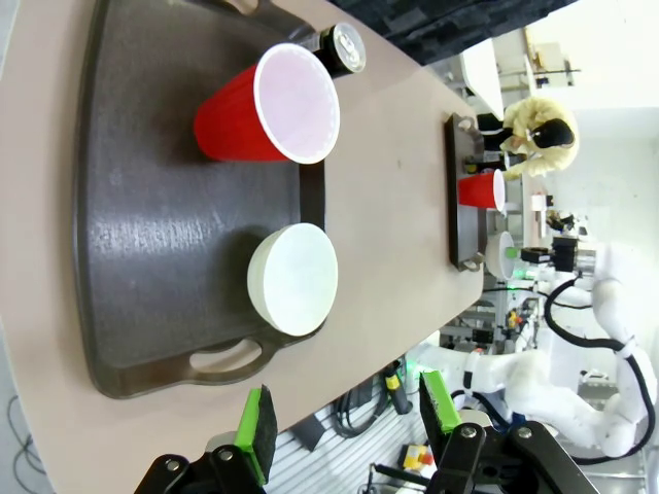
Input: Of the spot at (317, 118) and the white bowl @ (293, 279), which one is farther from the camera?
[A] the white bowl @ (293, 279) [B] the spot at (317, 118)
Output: A
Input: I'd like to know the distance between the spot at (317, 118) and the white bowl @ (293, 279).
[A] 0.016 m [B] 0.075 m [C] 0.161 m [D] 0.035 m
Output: C
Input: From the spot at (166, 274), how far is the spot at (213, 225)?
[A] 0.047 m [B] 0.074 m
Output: B
